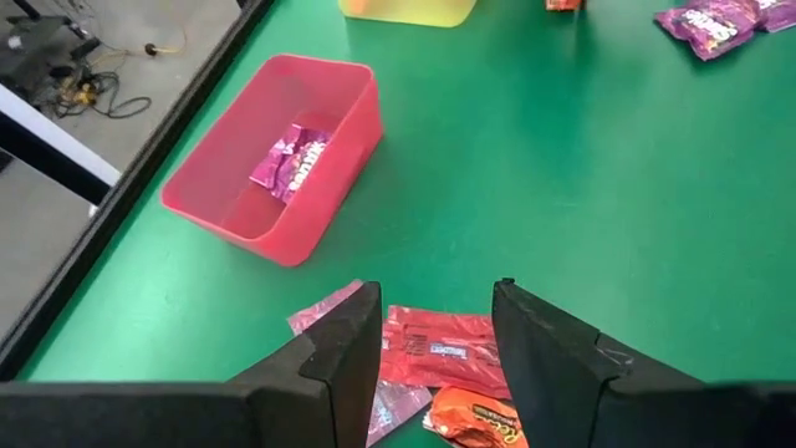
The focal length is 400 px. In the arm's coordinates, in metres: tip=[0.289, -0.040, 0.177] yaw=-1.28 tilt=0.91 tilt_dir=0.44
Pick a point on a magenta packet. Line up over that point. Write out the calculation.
Magenta packet: at (292, 158)
Where the gripper would land: (469, 397)
Gap right in the image ≈ -0.151 m
Gap up in the image ≈ 0.220 m
Image right, in the arm's axes = (cos(yaw), sin(yaw)) = (cos(-1.28), sin(-1.28)) = (0.287, -0.958)
Image up, in the arm's axes = (-sin(yaw), cos(yaw)) = (0.958, 0.287)
Move = gap right * image right + gap up * image up = -0.151 * (0.287, -0.958) + 0.220 * (0.958, 0.287) = (0.167, 0.208) m
Goal = tip + move = (0.289, -0.040) + (0.167, 0.208) = (0.456, 0.168) m
Distance to move = sqrt(0.167^2 + 0.208^2) = 0.267 m
Lined up to begin with (within 0.02 m)? 0.267 >= 0.02, so no
